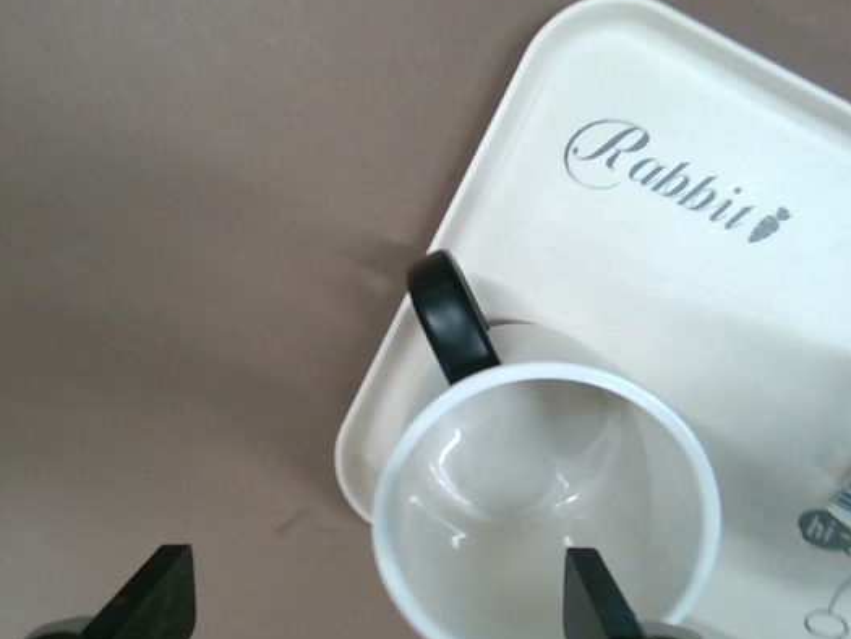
After a top-bottom mirror of this image, would the part of the tray @ (x=675, y=203) sit in the left or right half?
=> Right.
For which would a laser rangefinder at the camera measure a longer light flight time: the cup or the black handle?
=> The cup.
Which way should the gripper drift, left or right, to steer clear of the tray @ (x=675, y=203)?
=> Left.
If someone wrongly assumed the black handle and the cup were equally far from the camera, would they overestimate or underestimate how big the black handle is compared with the cup?
=> Overestimate.
In pixel coordinates where y counts downward from the top row, which of the cup or the black handle has the smaller y value?
=> The black handle.
Seen from the wrist camera, if the cup were carried over to a box held by the gripper, which way would the cup move, left or right?
=> Left.
